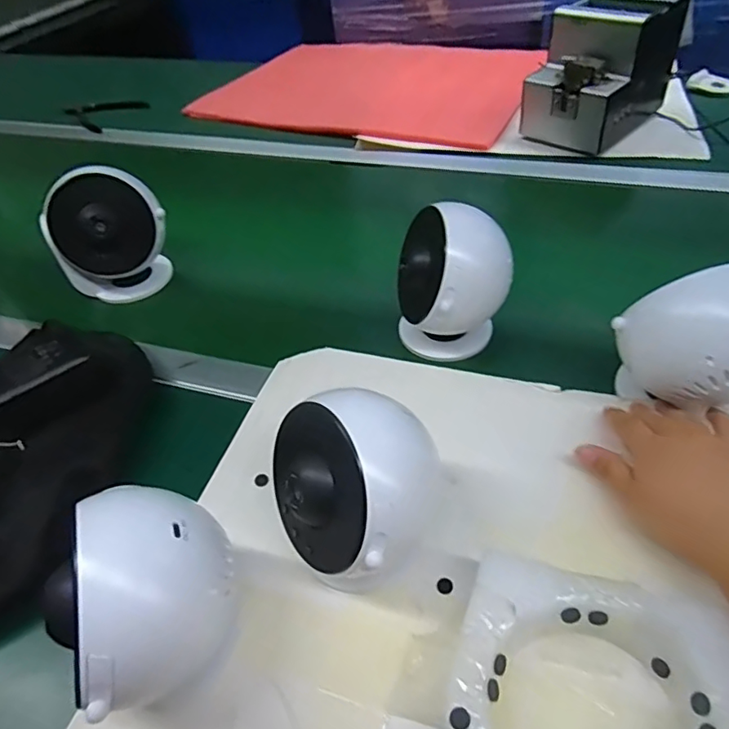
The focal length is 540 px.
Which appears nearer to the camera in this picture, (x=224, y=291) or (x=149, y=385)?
(x=149, y=385)

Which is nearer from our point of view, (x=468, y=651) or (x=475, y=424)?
(x=468, y=651)

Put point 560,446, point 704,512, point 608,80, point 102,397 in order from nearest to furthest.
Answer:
point 704,512 → point 560,446 → point 102,397 → point 608,80

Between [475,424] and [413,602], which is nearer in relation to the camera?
[413,602]

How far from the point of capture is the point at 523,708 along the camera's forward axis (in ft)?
0.936

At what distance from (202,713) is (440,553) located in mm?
169

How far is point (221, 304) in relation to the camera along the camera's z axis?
0.602 metres

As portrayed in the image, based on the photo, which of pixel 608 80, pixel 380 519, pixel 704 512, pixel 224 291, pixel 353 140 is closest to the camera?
pixel 380 519

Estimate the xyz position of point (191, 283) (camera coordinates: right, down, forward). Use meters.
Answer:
(-0.193, -0.089, 0.613)

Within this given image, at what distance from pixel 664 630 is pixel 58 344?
1.600ft

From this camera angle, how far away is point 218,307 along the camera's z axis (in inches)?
23.67

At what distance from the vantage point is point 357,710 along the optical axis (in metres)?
0.295

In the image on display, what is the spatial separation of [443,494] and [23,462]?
32.8cm

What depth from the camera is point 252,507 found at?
0.400 metres

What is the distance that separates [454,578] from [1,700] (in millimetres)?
289

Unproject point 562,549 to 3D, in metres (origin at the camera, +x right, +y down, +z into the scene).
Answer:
(0.128, 0.120, 0.338)

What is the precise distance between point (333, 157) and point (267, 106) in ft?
0.718

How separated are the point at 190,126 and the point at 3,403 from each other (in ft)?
2.212

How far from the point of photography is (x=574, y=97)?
2.281 ft

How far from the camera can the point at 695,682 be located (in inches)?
10.19

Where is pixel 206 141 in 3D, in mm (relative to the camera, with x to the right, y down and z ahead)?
(-248, -349, 872)

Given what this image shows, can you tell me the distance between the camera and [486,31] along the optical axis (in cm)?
102.9

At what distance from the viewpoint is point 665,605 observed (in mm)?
286
